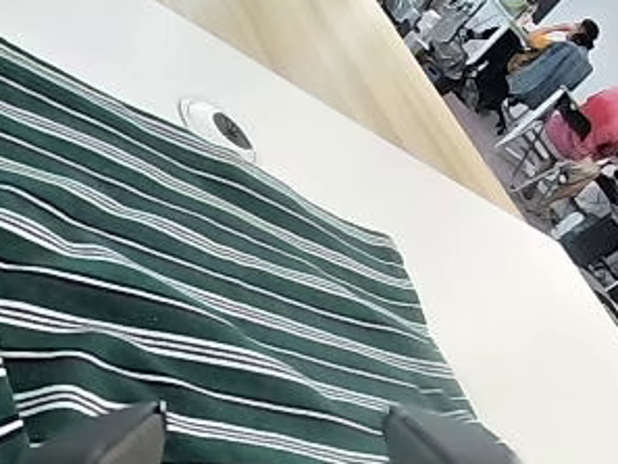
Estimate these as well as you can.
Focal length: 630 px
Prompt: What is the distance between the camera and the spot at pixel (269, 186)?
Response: ~38.4 cm

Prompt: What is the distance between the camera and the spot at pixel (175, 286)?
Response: ~25.9 cm

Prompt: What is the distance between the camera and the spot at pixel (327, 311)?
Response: ~34.3 cm

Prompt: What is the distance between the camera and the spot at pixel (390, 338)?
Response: ~37.4 cm

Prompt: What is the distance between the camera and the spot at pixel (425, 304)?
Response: ~44.3 cm

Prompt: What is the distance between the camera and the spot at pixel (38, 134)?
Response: ~26.7 cm

